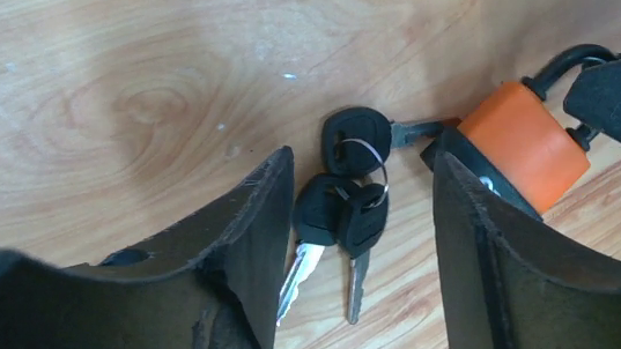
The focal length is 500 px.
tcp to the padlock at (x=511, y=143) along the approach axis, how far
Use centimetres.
1.3 centimetres
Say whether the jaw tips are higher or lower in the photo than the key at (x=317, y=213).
higher
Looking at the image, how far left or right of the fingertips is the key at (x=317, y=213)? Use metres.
left 0.015 metres
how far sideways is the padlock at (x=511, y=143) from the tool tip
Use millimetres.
right 48 millimetres
